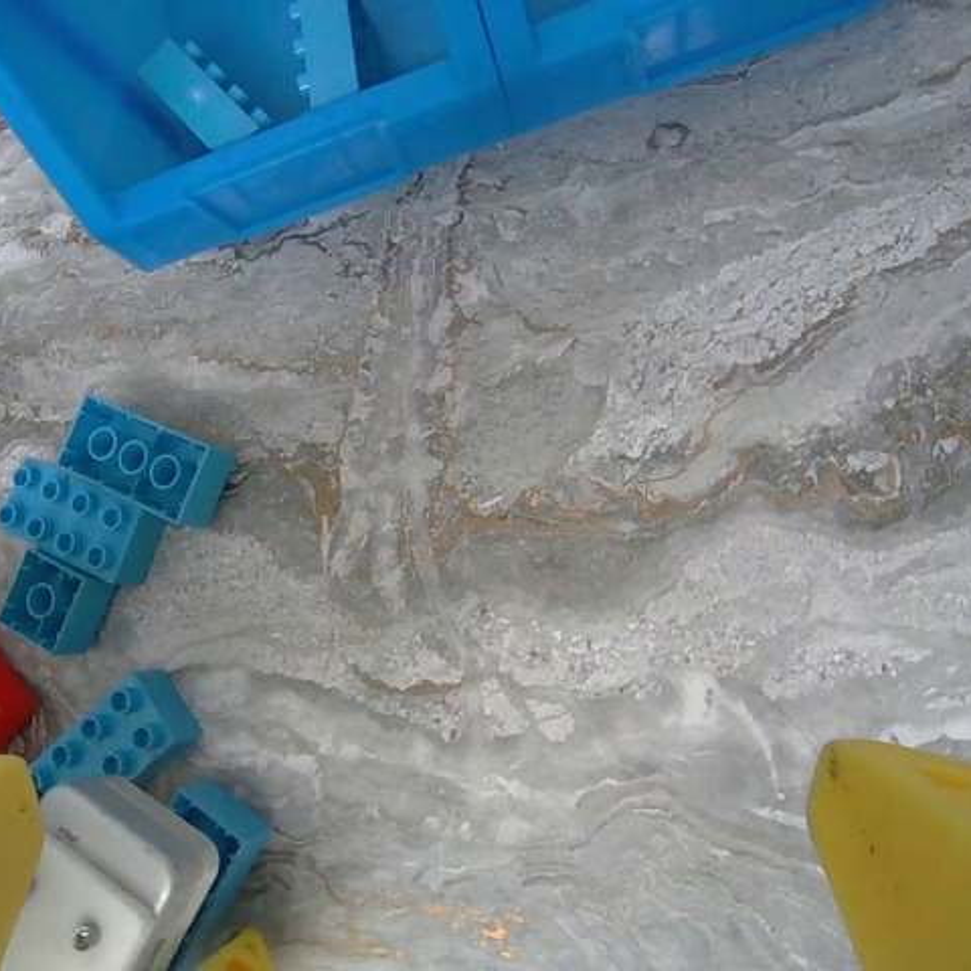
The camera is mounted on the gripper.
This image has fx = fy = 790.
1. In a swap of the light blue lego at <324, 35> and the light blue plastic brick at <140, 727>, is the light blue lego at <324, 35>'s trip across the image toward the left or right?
left
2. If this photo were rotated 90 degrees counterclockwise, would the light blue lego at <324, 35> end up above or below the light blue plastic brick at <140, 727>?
above
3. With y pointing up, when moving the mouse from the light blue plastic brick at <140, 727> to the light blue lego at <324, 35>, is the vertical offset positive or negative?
positive
